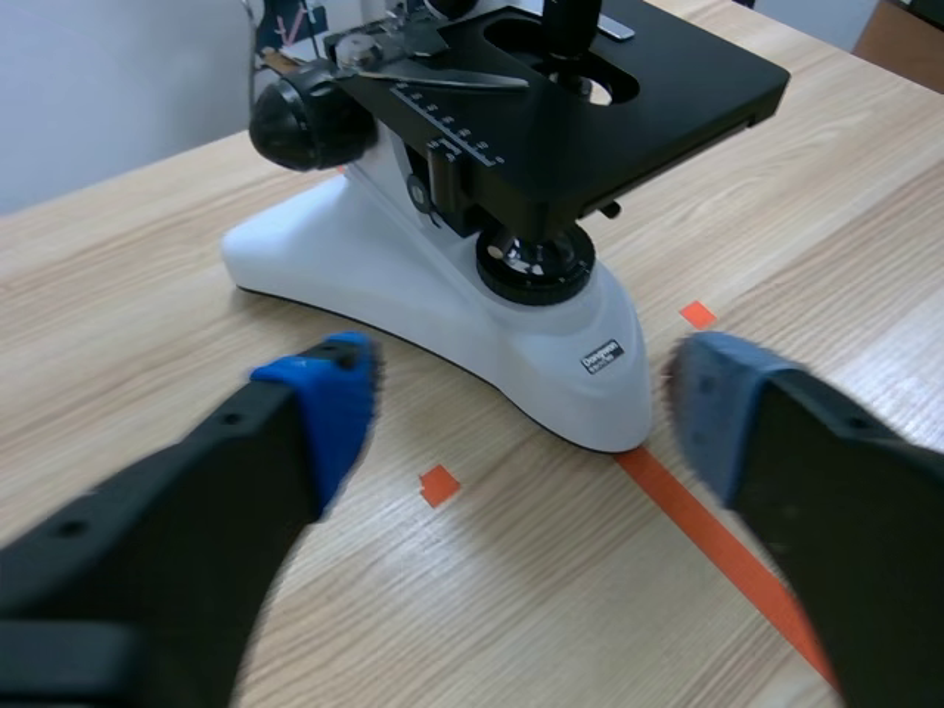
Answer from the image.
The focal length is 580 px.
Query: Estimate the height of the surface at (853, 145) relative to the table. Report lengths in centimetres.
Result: 0.0 cm
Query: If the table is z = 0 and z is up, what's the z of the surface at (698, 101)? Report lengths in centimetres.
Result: 18.5 cm
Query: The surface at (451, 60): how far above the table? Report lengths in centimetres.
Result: 18.4 cm
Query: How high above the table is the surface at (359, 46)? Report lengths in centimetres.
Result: 18.4 cm
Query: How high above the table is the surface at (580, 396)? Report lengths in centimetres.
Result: 4.7 cm
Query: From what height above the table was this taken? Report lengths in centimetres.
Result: 30.1 cm
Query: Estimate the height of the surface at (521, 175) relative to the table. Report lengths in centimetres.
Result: 18.2 cm
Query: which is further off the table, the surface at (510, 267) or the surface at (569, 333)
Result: The surface at (510, 267)
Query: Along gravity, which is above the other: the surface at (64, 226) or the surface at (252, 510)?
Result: The surface at (252, 510)
